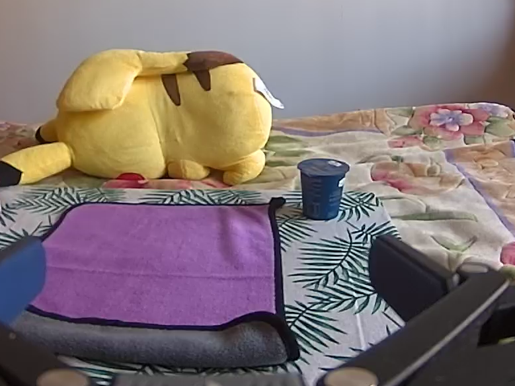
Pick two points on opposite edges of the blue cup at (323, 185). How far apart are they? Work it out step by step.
True size ~ 7.9 cm
Edge pixels: (323, 158), (323, 219)
Size in the image = 219 - 158 = 61 px
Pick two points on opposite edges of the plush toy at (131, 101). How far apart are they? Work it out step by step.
True size ~ 21.2 cm
Edge pixels: (131, 50), (131, 172)
Size in the image = 172 - 50 = 122 px
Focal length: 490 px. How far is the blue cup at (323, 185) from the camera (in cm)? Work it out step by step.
Distance = focal length * true size / size in the image = 490 * 7.9 / 61 = 63.5 cm
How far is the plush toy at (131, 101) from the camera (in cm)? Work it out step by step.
Distance = focal length * true size / size in the image = 490 * 21.2 / 122 = 85.1 cm
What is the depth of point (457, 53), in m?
1.680
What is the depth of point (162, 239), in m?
0.559
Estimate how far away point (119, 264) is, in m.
0.505
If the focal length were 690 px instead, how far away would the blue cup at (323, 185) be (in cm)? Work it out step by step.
Distance = focal length * true size / size in the image = 690 * 7.9 / 61 = 89.4 cm
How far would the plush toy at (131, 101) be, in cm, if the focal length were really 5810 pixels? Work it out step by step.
Distance = focal length * true size / size in the image = 5810 * 21.2 / 122 = 1009.6 cm
